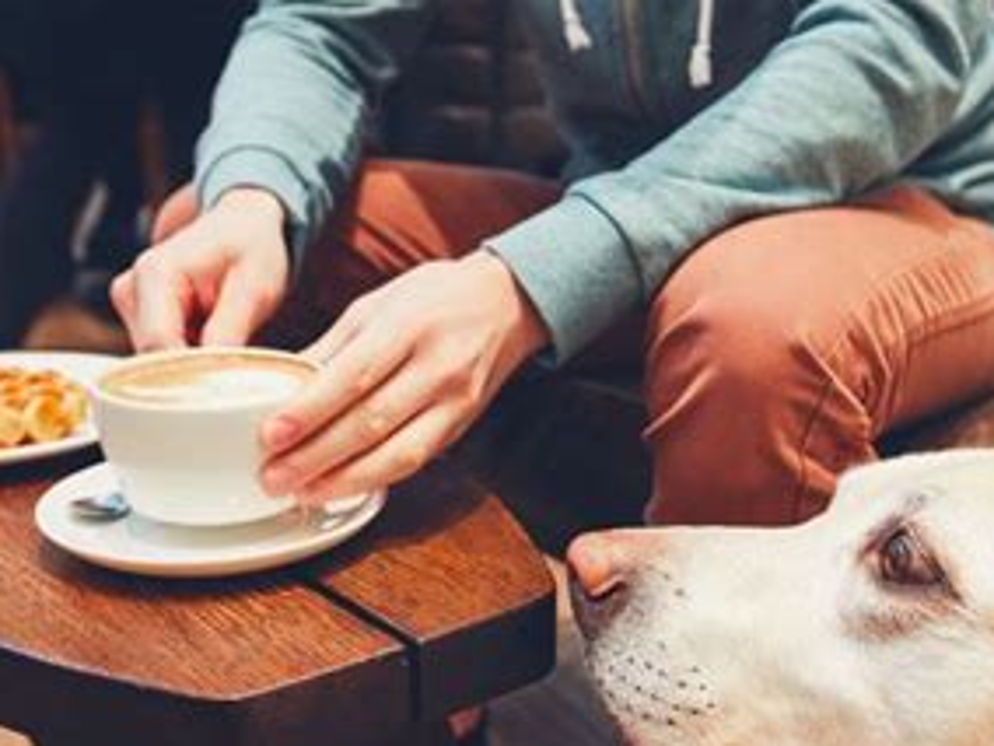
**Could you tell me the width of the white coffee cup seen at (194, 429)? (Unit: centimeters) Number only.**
9.9

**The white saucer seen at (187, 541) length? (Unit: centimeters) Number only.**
14.3

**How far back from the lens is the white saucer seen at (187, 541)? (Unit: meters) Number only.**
0.985

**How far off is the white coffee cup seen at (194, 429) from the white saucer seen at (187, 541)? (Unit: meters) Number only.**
0.063

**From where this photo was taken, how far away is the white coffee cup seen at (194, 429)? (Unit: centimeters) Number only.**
94.6

